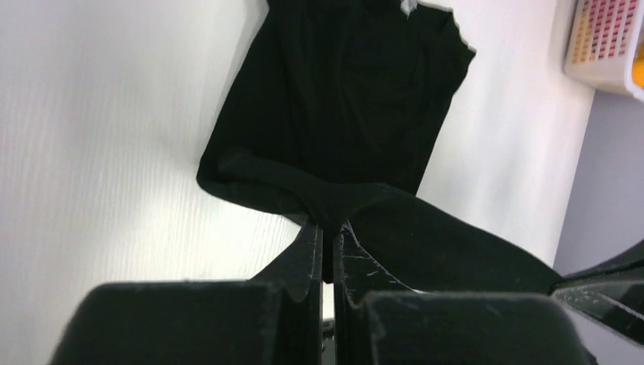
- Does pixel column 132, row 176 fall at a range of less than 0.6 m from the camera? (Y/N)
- Y
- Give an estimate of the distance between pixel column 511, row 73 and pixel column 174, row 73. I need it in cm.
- 47.9 cm
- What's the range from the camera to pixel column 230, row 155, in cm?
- 26.8 cm
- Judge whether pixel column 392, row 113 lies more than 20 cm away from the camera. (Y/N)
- Y
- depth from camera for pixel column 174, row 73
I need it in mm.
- 257 mm
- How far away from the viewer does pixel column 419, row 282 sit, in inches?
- 8.0 in
